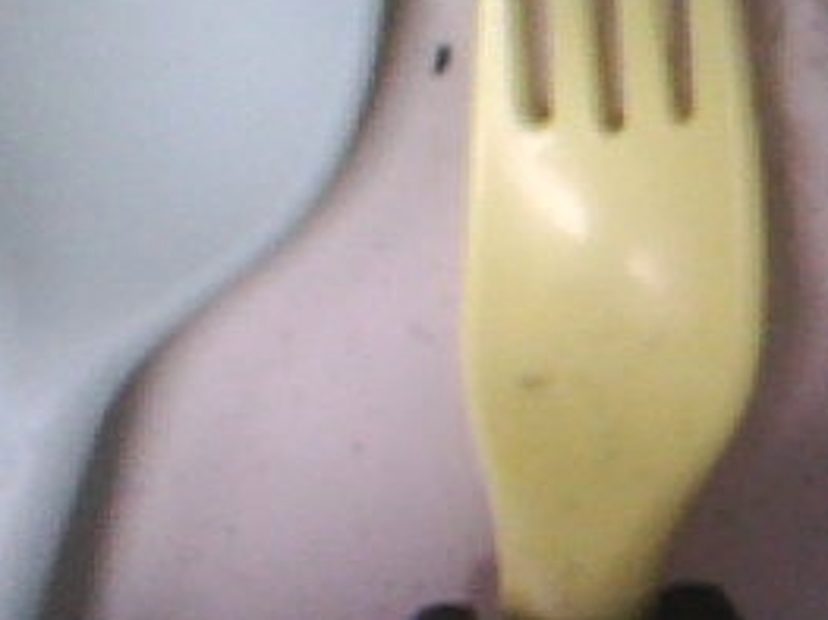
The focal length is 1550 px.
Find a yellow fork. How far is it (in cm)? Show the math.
Location: (612, 319)
Endpoints: (476, 443), (728, 443)
Size in the image = 728 - 476 = 252 px
Physical size ≈ 1.9 cm
Depth = focal length × physical size / size in the image = 1550 × 1.9 / 252 = 11.7 cm
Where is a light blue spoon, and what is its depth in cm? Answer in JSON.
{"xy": [165, 51], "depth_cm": 12.3}
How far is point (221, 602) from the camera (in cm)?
13.0
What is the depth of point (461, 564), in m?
0.13
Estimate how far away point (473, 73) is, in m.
0.12
